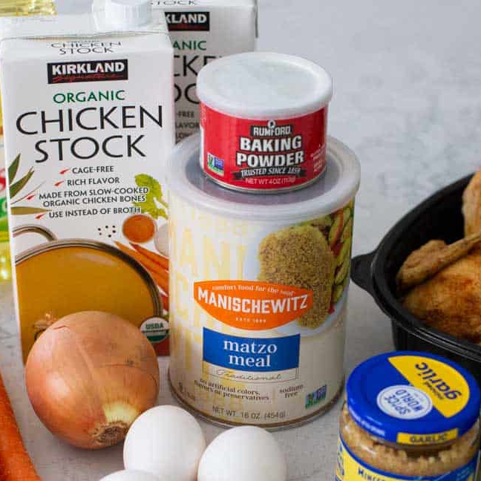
If you measured the clear plastic lid near (266,203) with a tape, what would you get along its longest side? Give it in centimeters. Round it.
10 cm
Find the depth of the minced garlic jar near (408,447). Give it in centimeters. Round it.
90 cm
Estimate depth: the clear plastic lid near (266,203). Give it in centimeters. Round it.
95 cm
length the blue jar lid near (413,398) please
Give it in centimeters. Round it.
7 cm
